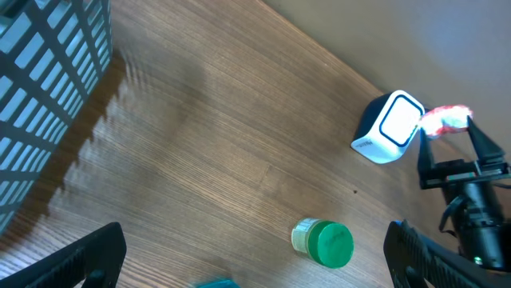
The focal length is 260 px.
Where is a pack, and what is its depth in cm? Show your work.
Position in the image: (445, 120)
Opposite edges: (443, 105), (450, 132)
Apparent span = sqrt((450 - 443)^2 + (132 - 105)^2) = 28 px
Physical span: about 4.2 cm
Distance from the camera = focal length * physical span / apparent span = 260 * 4.2 / 28 = 39.0 cm
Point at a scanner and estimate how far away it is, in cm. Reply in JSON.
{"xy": [390, 127], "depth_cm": 47.6}
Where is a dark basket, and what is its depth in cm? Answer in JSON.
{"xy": [48, 88], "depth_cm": 22.9}
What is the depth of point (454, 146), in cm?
63.4
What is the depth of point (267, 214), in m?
0.441
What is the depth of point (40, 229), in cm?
33.2
